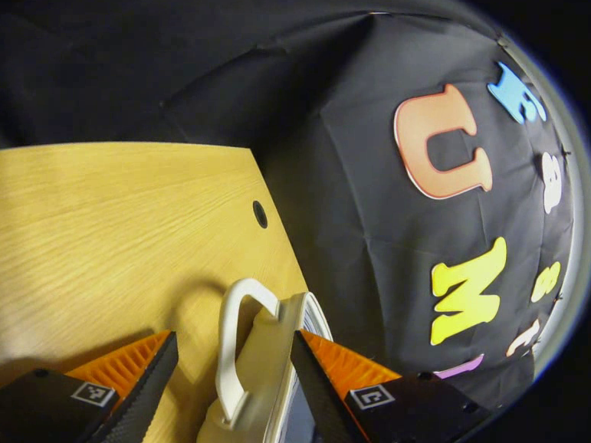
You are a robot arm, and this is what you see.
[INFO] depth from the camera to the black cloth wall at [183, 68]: 14.5 inches
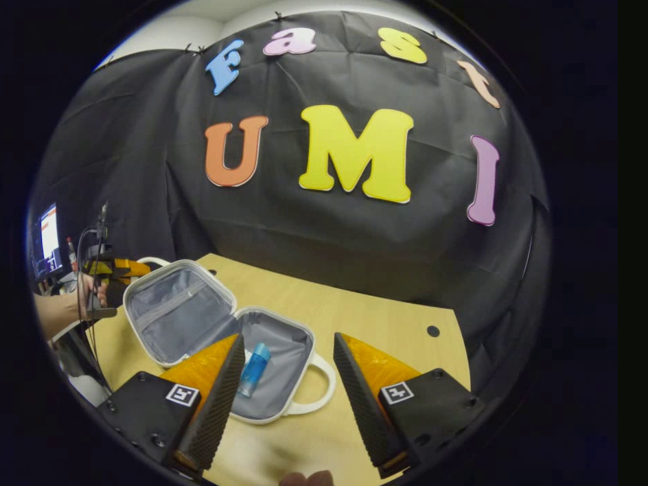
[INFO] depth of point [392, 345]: 22.0 inches
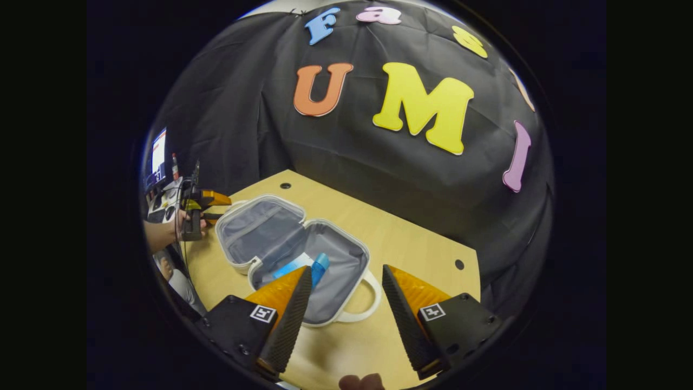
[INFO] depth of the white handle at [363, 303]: 15.5 inches
